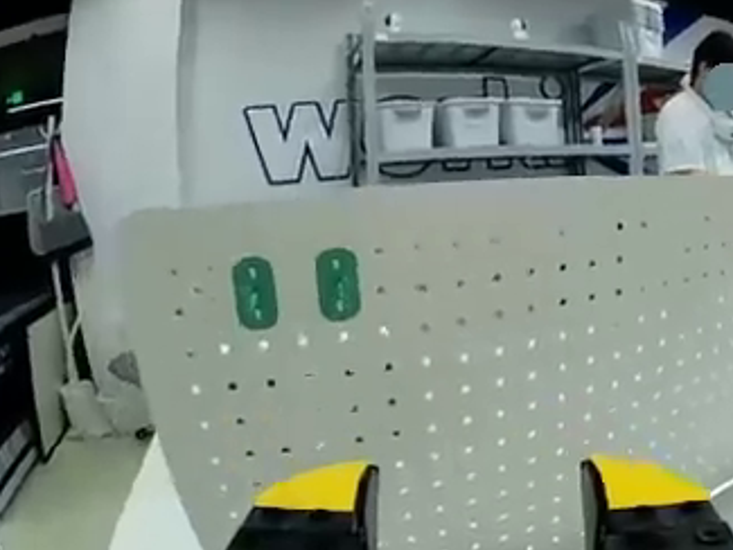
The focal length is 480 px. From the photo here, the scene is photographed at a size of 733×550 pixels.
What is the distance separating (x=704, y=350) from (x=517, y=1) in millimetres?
3047

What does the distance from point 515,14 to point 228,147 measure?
1995 mm

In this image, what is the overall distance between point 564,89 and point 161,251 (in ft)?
10.303

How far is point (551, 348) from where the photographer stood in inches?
12.76

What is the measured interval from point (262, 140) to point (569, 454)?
2511 millimetres

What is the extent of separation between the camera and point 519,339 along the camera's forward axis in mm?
318

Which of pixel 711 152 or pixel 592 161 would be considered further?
pixel 592 161

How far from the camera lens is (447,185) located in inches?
11.47

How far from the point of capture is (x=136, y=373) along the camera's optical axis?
1857 millimetres

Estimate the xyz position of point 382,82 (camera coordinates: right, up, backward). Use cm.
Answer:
(6.1, 111.5, -262.3)

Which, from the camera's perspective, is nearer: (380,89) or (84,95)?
(84,95)

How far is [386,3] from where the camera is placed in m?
2.548

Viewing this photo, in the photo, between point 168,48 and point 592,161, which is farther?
point 592,161

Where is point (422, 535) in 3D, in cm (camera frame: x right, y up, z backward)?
(3.5, -20.8, -33.9)

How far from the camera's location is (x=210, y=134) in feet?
8.267

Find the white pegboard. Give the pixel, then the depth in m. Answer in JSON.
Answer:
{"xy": [504, 368], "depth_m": 0.321}

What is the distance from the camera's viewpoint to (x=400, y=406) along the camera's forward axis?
0.314 m

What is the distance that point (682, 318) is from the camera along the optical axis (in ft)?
1.119
